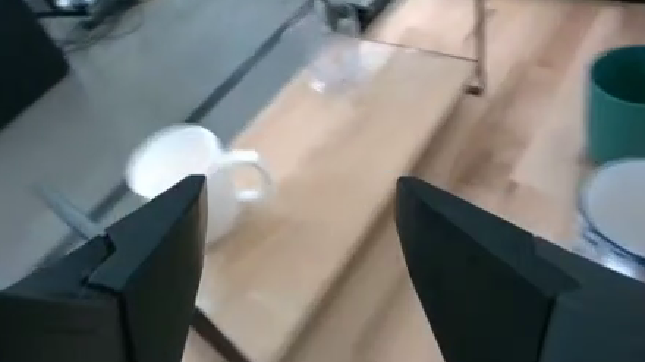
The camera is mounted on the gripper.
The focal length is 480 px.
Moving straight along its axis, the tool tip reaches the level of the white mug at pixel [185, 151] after 0.307 m.
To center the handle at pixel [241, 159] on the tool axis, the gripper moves 0.027 m to the left and 0.128 m down.
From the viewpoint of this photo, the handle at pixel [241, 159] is 0.425 m away.
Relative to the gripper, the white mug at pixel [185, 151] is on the left.
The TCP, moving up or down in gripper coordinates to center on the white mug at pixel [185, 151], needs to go 0.130 m down.
